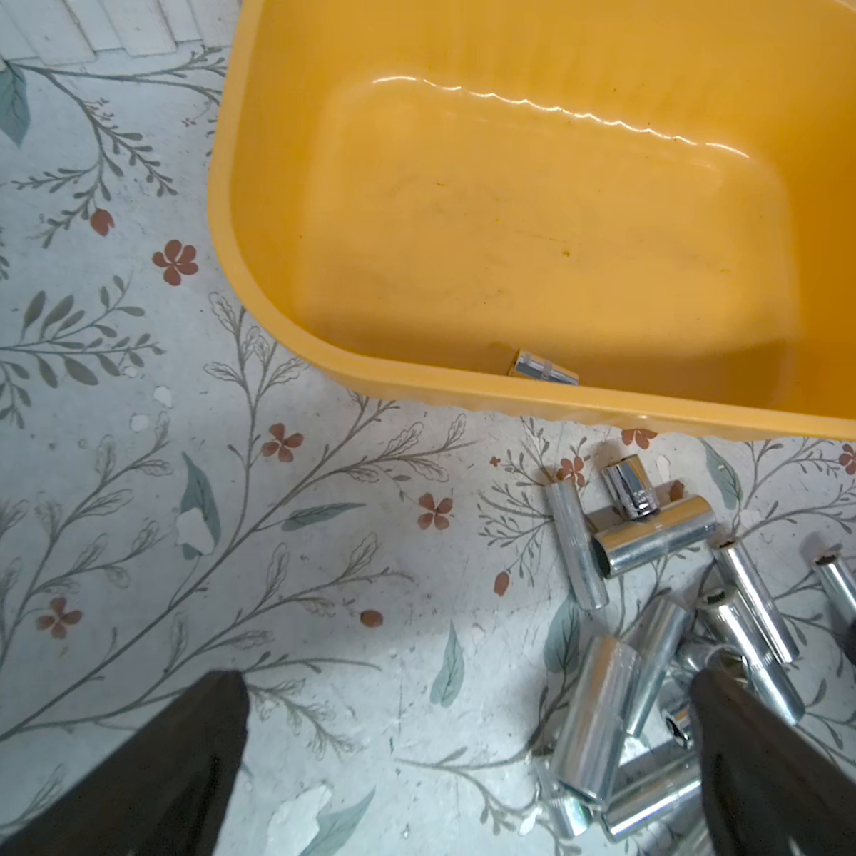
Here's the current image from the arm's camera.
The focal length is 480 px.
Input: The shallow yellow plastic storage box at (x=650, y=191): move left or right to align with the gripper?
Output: Left
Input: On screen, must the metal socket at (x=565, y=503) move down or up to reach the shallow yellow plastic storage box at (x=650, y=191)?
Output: Up
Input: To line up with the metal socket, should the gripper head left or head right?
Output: Right
